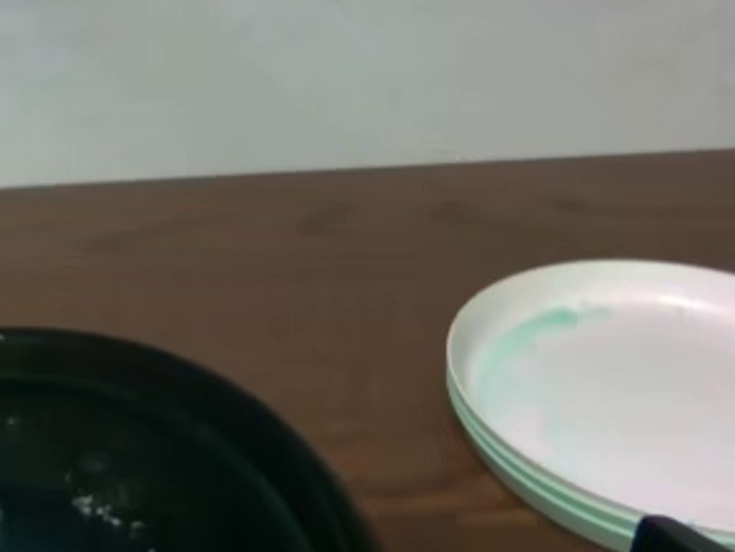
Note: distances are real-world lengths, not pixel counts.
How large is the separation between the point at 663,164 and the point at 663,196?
0.054 m

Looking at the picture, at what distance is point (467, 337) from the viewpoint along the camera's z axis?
15.22 inches

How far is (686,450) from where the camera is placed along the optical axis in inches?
13.79

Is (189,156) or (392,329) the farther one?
(189,156)

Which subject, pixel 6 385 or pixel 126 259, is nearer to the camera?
pixel 6 385

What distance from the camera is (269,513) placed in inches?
12.21

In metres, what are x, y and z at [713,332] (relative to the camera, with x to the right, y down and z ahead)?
(0.159, 0.027, 0.418)

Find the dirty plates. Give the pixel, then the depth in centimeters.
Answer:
(718, 407), 37.4 centimeters

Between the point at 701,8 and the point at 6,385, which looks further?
the point at 701,8

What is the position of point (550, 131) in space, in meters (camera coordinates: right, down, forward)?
(0.126, -0.103, 0.618)

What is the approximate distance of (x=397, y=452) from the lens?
350mm

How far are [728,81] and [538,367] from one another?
32.5 cm

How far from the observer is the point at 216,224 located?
535 millimetres

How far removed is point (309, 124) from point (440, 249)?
0.517 feet

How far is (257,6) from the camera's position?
55.0 centimetres

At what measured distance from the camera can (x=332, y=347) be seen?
0.415m

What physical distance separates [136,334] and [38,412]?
0.264ft

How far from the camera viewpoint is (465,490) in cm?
33.2
